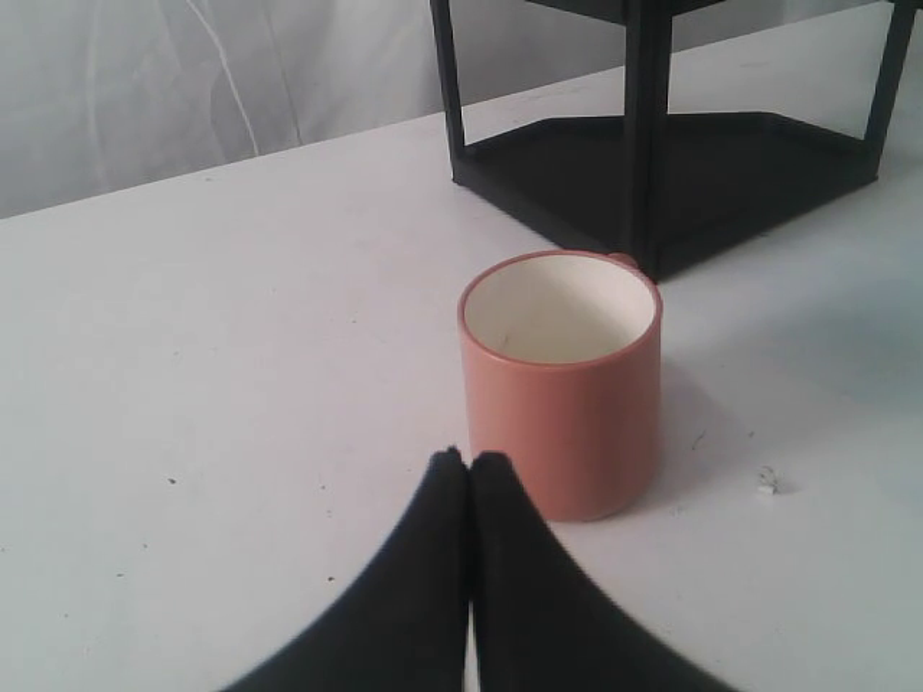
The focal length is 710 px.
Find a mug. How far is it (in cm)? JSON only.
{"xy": [563, 381], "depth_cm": 25.0}
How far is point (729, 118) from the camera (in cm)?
59.4
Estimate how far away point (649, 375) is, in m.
0.269
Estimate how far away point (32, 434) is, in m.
0.378
